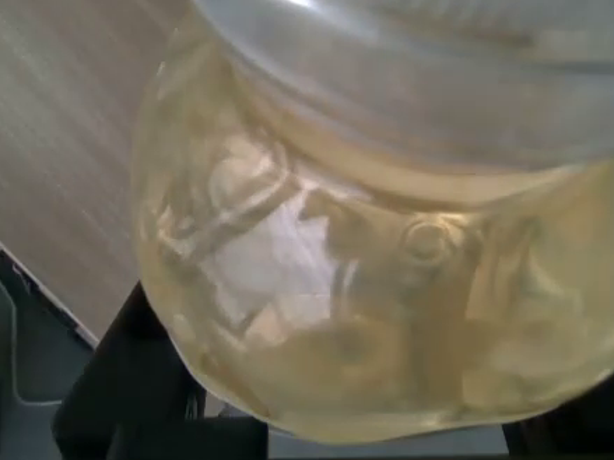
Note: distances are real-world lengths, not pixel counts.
The distance of the spot at (136, 78) from the spot at (98, 55) is about 4.1 cm.
The real-world distance between the spot at (20, 111) and the spot at (118, 65) is approximately 10.3 cm.
The distance from the spot at (30, 452) to the spot at (4, 101) is 78.2 cm.
From where the picture was taken, the spot at (20, 111) is about 39.3 cm away.
In camera coordinates, the spot at (4, 101) has a depth of 39.1 cm.
The spot at (30, 452) has a depth from the camera of 88.0 cm.
In this image, the depth of the spot at (136, 78) is roughly 45.1 cm.
From the lens, the spot at (154, 23) is about 48.0 cm away.
